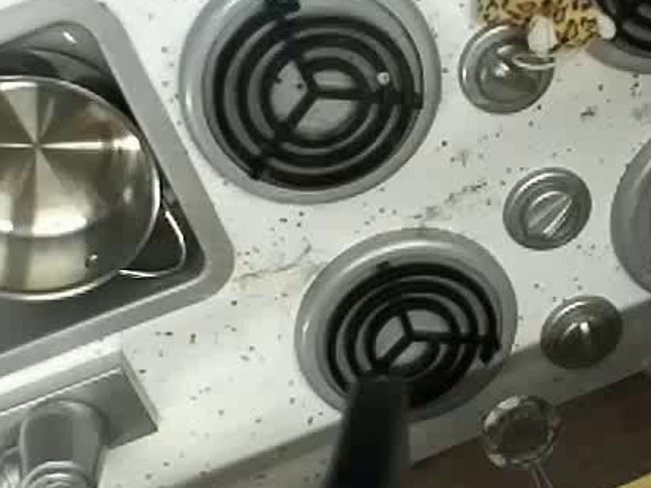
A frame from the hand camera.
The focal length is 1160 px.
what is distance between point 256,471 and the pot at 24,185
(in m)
Roughly 0.22 m

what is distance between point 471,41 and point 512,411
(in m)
Roughly 0.24 m

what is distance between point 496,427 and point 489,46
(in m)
Roughly 0.25 m

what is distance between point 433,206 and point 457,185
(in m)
Roughly 0.02 m

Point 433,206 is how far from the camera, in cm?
Roughly 66 cm

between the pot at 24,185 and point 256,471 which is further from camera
Point 256,471

